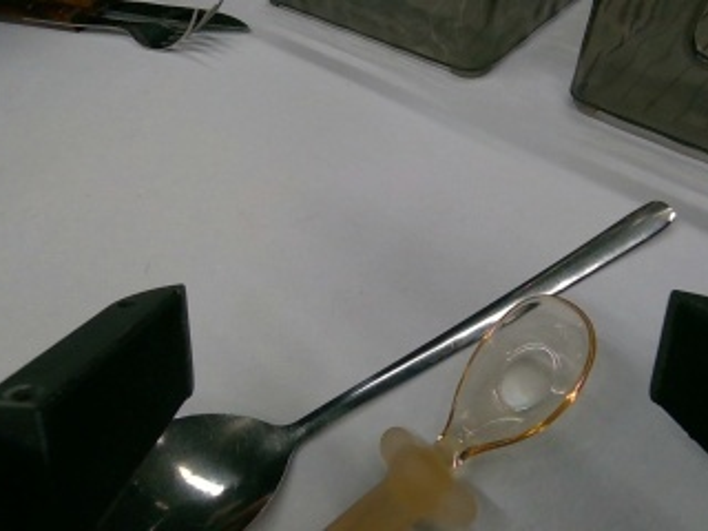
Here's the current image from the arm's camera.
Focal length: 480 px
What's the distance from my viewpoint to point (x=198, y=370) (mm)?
142 mm.

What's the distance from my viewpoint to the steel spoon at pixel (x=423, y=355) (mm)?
133 mm.

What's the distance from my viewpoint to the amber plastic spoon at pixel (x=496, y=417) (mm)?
119 mm.

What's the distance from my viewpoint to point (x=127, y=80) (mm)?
246 mm.

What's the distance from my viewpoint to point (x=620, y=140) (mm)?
172 mm.

